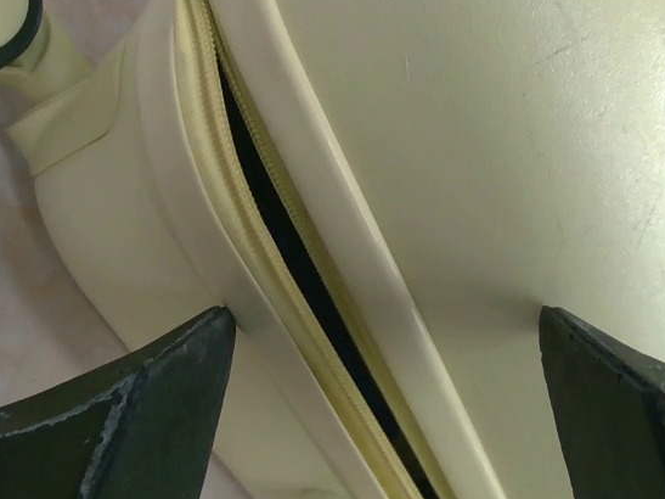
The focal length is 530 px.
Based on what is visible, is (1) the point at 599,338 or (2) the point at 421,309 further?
(2) the point at 421,309

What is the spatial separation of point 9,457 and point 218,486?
0.22 meters

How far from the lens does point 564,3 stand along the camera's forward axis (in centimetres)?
11.5

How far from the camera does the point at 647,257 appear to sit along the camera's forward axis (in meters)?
0.13

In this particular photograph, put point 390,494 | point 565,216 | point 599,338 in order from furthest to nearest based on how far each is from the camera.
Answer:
point 390,494, point 565,216, point 599,338

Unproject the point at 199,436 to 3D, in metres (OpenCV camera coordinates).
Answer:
(-0.030, 0.043, 0.124)

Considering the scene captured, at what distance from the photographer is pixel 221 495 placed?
0.26m

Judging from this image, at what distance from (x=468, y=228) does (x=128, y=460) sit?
0.295 ft

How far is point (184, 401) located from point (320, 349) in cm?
4.4

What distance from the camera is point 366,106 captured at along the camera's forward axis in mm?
126

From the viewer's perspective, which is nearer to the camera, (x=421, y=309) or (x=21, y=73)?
(x=421, y=309)

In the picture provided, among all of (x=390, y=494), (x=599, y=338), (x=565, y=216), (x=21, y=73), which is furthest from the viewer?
(x=21, y=73)

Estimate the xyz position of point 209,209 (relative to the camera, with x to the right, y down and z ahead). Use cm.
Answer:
(-3.0, -1.0, 13.5)

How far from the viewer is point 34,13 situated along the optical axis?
17.8cm

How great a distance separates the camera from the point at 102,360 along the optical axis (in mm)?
227

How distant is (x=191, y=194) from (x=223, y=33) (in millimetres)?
40

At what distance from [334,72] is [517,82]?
0.04 m

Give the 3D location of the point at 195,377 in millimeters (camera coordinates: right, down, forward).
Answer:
(-30, 28, 120)

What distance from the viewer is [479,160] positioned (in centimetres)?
12.6

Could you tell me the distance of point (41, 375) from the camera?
0.20m

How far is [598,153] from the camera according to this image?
0.12m

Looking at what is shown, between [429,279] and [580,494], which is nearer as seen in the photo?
[580,494]

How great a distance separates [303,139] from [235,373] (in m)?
0.08
